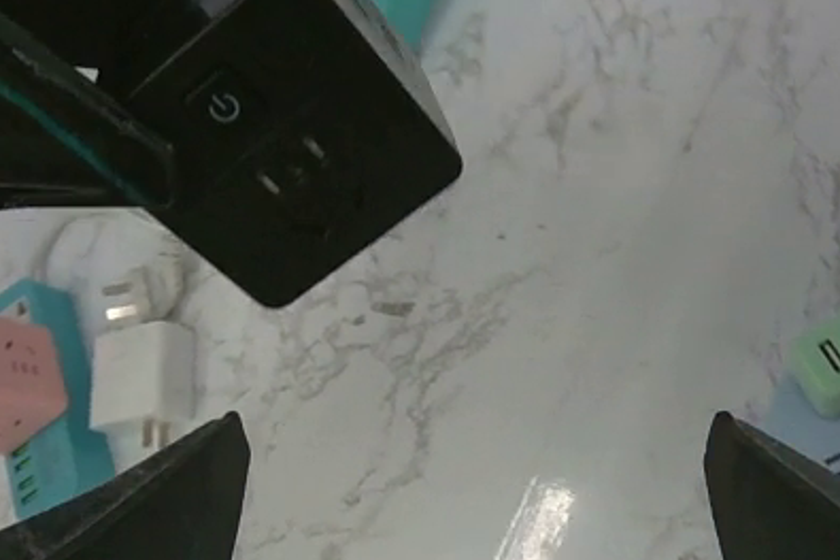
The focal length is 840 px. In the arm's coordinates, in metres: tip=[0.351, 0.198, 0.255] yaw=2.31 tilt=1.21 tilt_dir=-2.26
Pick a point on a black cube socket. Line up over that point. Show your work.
Black cube socket: at (298, 111)
Spot straight below the gripper: (684, 535)
Error right in the image ~ -0.031 m
Error up in the image ~ 0.067 m
Image right, in the arm's axes = (cos(yaw), sin(yaw)) = (cos(2.31), sin(2.31)) = (-0.674, 0.739)
Image up, in the arm's axes = (-sin(yaw), cos(yaw)) = (-0.739, -0.674)
Move = error right * image right + error up * image up = -0.031 * (-0.674, 0.739) + 0.067 * (-0.739, -0.674) = (-0.029, -0.068) m
New position = tip + move = (0.351, 0.198) + (-0.029, -0.068) = (0.322, 0.130) m
Distance to move = sqrt((-0.029)**2 + (-0.068)**2) = 0.074 m
Lined up before moving (within 0.02 m)? 0.074 >= 0.02, so no
